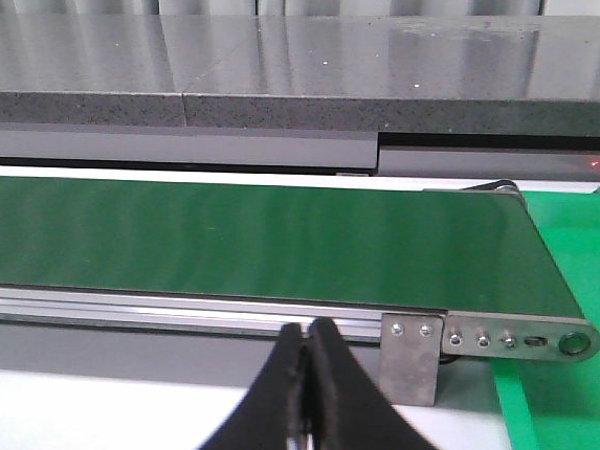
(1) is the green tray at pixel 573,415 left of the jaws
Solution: no
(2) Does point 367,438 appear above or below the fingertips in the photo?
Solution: below
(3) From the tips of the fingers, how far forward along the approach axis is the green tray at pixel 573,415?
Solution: 15 centimeters
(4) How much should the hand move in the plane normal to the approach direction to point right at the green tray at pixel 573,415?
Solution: right 15 centimeters, down 14 centimeters
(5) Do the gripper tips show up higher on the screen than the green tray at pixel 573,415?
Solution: yes
